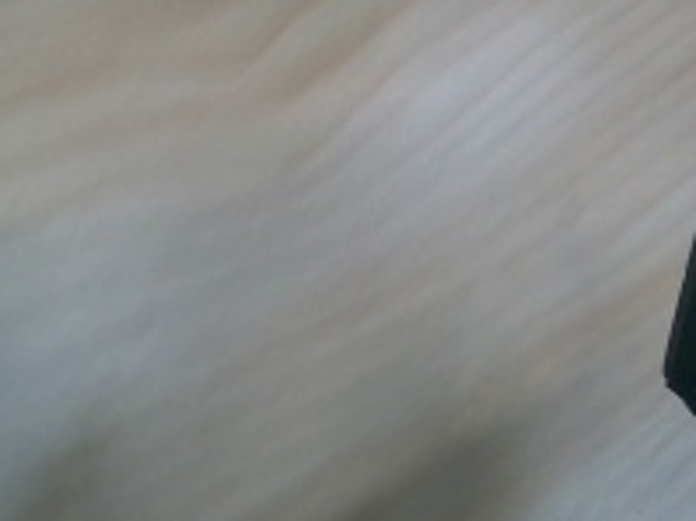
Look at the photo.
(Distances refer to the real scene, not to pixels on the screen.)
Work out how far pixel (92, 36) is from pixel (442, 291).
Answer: ~0.086 meters
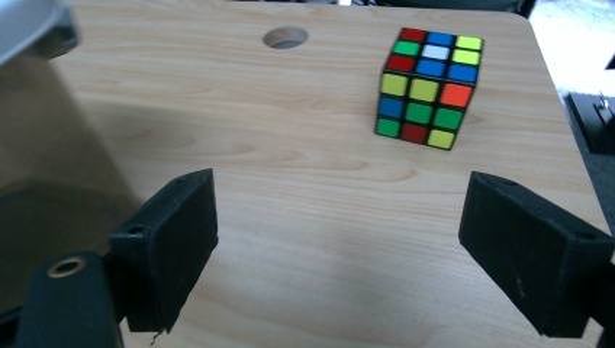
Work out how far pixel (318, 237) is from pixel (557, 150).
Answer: ~0.177 meters
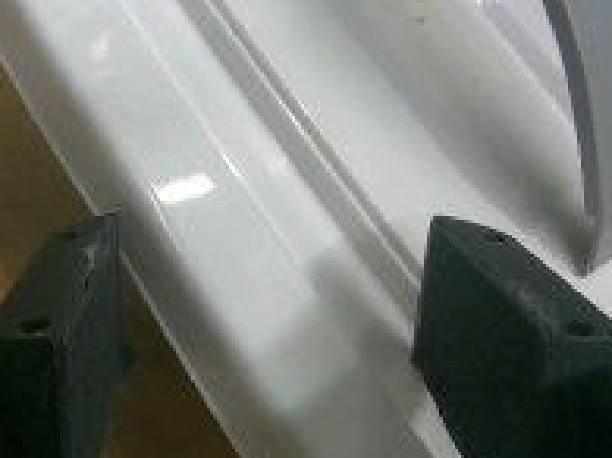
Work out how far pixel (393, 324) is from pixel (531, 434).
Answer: ~0.051 meters
